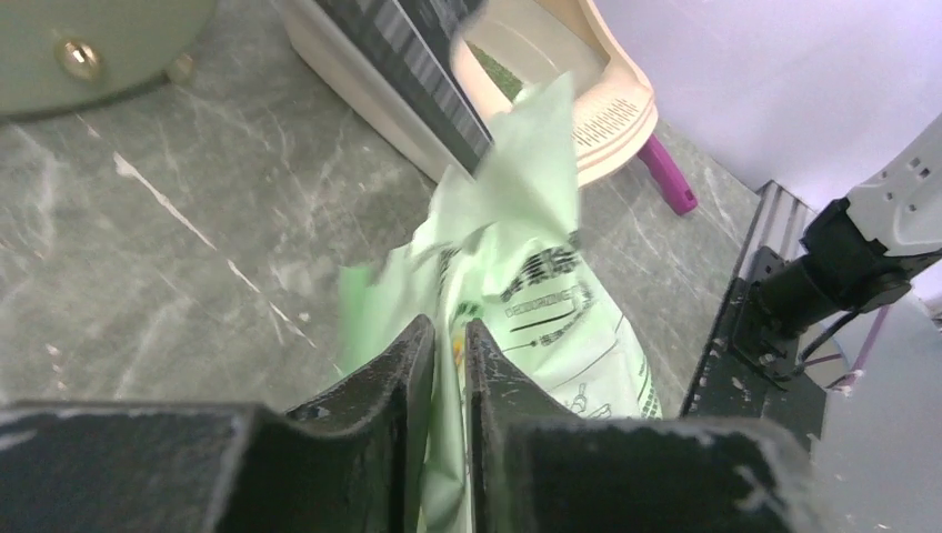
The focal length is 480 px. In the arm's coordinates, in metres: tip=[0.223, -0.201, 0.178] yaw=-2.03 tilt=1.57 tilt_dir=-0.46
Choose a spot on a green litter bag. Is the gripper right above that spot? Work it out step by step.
Green litter bag: at (492, 267)
Spot straight below the gripper: (444, 334)
Error right in the picture ≈ 0.020 m
Error up in the picture ≈ 0.039 m
Picture right, in the arm's axes = (cos(yaw), sin(yaw)) = (cos(-2.03), sin(-2.03)) = (-0.443, -0.896)
Picture up, in the arm's axes = (-sin(yaw), cos(yaw)) = (0.896, -0.443)
Move = error right * picture right + error up * picture up = 0.020 * (-0.443, -0.896) + 0.039 * (0.896, -0.443) = (0.026, -0.035) m
Target = tip + move = (0.223, -0.201) + (0.026, -0.035) = (0.249, -0.236) m
Distance to move = sqrt(0.026^2 + (-0.035)^2) = 0.044 m
Lined up (within 0.02 m)? 0.044 >= 0.02, so no
